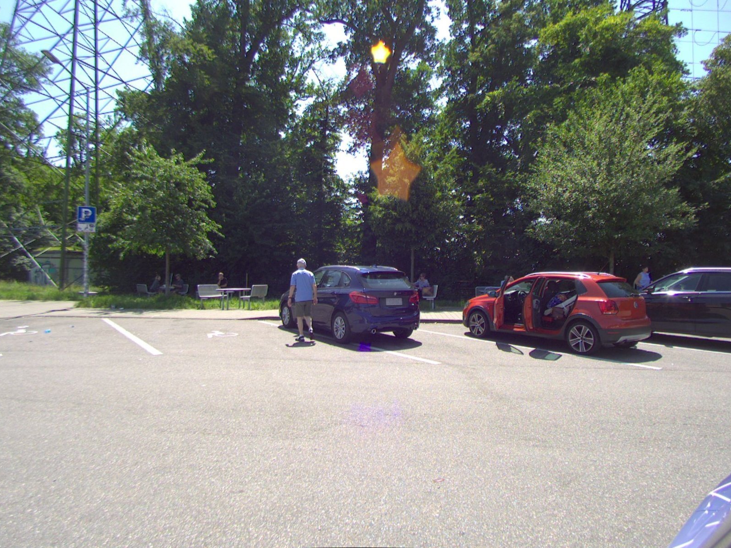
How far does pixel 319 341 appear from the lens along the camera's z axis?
367 inches

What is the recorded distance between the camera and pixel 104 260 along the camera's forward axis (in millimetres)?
30314

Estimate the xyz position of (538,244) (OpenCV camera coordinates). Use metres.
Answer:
(9.27, -1.52, 24.40)

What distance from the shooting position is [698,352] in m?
8.39

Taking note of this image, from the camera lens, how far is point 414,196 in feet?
58.4

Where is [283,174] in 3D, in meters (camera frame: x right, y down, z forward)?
(-5.19, -5.99, 28.29)

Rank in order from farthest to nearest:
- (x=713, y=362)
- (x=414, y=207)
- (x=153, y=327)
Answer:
1. (x=414, y=207)
2. (x=153, y=327)
3. (x=713, y=362)

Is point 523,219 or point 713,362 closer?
point 713,362

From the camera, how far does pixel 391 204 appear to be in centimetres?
1864

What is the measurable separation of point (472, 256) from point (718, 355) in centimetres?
1789

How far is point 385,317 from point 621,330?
4179 mm

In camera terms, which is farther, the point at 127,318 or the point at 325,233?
the point at 325,233

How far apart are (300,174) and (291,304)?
63.4 ft

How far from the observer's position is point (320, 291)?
10001 mm

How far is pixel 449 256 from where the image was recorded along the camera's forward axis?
25.9 m

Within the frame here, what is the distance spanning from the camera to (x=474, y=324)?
10.5 metres

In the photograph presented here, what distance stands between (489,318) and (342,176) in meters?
18.2

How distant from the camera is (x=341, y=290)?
9372 mm

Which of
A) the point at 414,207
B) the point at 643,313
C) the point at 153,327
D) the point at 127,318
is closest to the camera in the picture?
the point at 643,313

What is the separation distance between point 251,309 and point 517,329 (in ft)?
30.9

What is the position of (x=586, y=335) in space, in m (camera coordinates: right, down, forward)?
(4.03, 1.08, 8.31)

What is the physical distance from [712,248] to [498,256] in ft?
32.3
